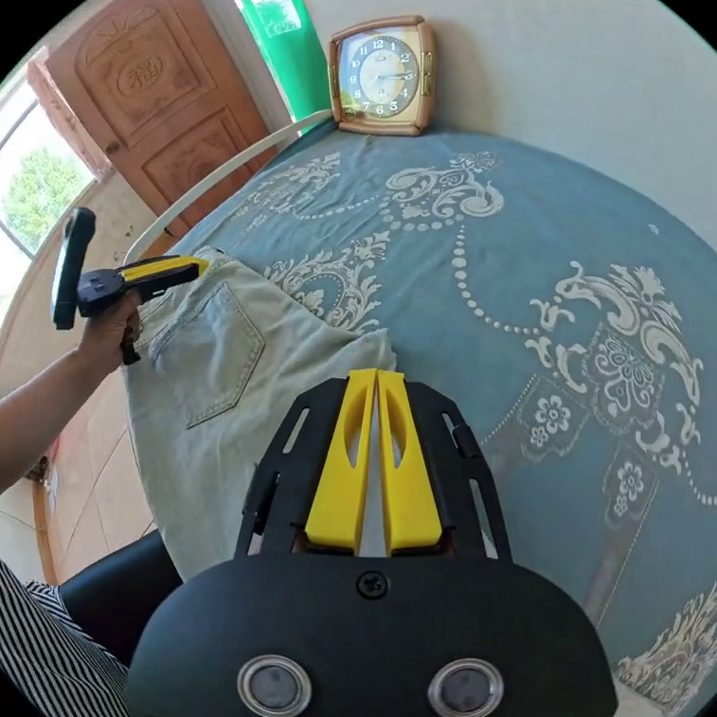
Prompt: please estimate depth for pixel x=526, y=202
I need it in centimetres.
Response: 40.3 centimetres.

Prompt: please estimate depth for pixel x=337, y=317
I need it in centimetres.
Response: 39.1 centimetres.

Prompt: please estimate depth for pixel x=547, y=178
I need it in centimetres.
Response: 42.2 centimetres.

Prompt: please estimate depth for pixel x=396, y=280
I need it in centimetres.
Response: 39.3 centimetres.

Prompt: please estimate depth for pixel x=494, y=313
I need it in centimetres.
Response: 32.1 centimetres.

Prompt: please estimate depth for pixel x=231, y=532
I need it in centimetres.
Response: 25.1 centimetres.

